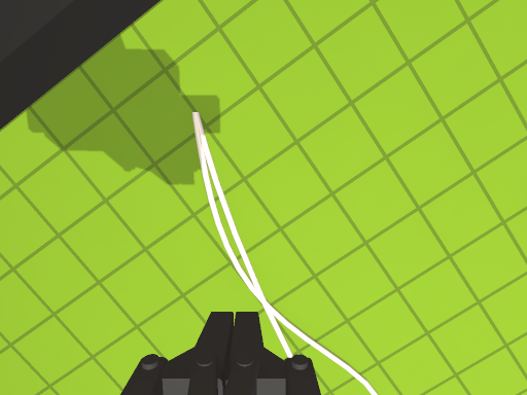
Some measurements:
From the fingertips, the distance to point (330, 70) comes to one hundred seventy-six millimetres.
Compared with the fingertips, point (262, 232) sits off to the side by eleven millimetres to the right.
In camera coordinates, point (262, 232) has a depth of two hundred forty-four millimetres.
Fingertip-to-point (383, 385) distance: two hundred two millimetres.
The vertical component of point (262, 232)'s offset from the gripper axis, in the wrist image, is three millimetres up.
